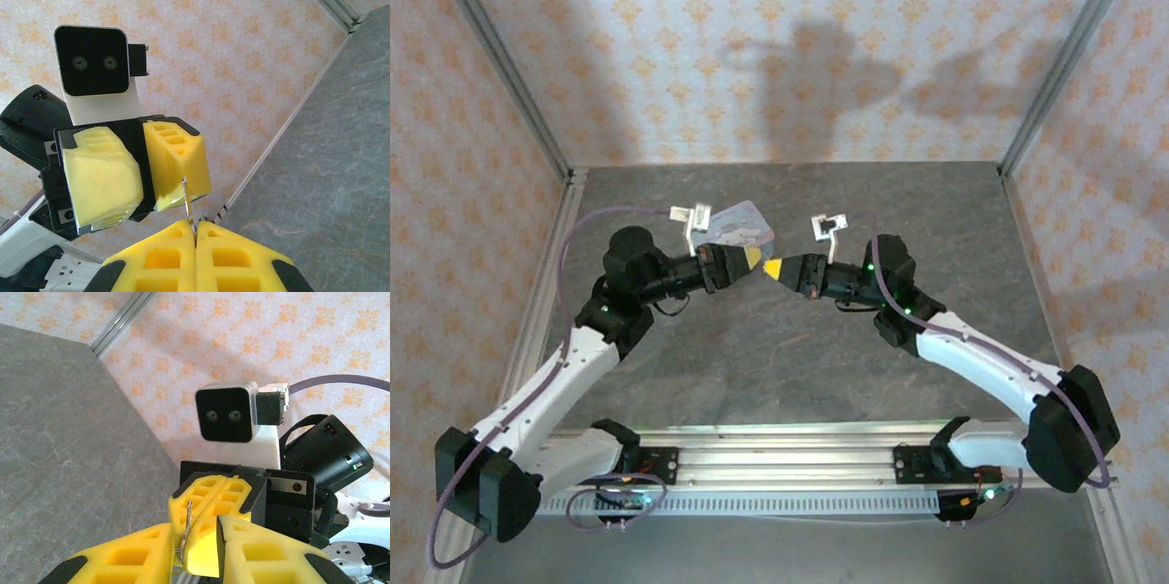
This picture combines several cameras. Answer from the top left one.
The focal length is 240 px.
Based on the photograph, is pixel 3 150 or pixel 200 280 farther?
pixel 3 150

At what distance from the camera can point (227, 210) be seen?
0.69 metres

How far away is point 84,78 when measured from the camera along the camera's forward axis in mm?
157

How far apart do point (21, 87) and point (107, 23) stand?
0.878 feet

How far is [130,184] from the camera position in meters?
0.09

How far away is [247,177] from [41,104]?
59.3 cm

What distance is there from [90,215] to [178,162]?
0.139 ft

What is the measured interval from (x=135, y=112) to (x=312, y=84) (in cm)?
69.1

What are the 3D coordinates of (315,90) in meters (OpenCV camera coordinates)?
(0.308, -0.139, 0.619)

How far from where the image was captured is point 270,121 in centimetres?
72.8

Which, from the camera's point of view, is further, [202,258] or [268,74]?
[268,74]

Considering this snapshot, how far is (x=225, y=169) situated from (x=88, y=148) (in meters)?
0.65

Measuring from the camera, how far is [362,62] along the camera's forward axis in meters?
0.53

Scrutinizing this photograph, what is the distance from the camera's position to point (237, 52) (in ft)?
2.18

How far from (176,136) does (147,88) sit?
543 millimetres

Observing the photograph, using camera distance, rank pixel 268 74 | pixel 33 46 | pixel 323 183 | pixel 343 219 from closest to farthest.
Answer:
1. pixel 343 219
2. pixel 323 183
3. pixel 33 46
4. pixel 268 74

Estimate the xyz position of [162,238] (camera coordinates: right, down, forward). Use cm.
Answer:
(-1.1, 3.0, 7.5)

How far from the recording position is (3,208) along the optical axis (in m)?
0.64

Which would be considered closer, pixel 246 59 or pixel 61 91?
pixel 61 91

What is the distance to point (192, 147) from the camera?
11.7 cm

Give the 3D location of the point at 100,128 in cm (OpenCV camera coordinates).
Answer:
(-5.6, -0.9, 13.8)

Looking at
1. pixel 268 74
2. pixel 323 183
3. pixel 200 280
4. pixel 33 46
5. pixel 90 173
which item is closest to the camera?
pixel 200 280

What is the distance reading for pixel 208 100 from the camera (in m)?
0.68
